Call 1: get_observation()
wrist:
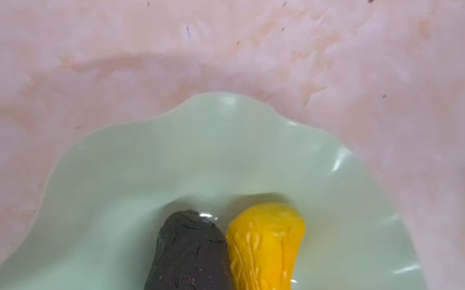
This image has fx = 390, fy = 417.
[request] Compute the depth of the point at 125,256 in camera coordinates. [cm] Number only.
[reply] 21.5
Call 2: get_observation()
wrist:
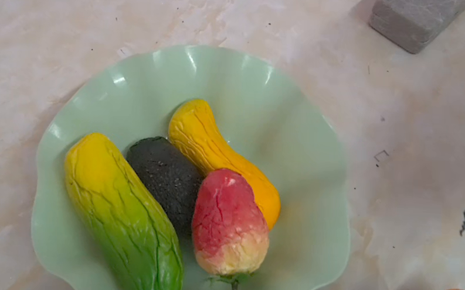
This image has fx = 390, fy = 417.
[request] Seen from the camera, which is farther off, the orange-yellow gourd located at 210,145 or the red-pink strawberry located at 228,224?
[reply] orange-yellow gourd
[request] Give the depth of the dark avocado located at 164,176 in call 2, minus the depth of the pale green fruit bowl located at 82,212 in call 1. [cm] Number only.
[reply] 11.0
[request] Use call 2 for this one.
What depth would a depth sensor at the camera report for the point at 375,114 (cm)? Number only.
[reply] 40.1
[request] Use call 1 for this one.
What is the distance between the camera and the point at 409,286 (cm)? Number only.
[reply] 22.7
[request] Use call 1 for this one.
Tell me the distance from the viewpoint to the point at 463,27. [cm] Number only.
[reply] 39.1
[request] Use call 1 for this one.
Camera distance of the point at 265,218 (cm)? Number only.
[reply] 22.4
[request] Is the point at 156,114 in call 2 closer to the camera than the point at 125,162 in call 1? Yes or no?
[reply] no
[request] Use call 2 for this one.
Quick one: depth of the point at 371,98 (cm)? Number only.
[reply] 41.1
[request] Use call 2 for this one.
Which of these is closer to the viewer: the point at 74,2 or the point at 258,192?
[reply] point at 258,192
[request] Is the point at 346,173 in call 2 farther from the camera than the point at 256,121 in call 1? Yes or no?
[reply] yes
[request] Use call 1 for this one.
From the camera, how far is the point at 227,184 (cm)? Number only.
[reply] 23.5
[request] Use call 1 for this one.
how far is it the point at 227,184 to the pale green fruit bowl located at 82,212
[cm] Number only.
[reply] 8.7
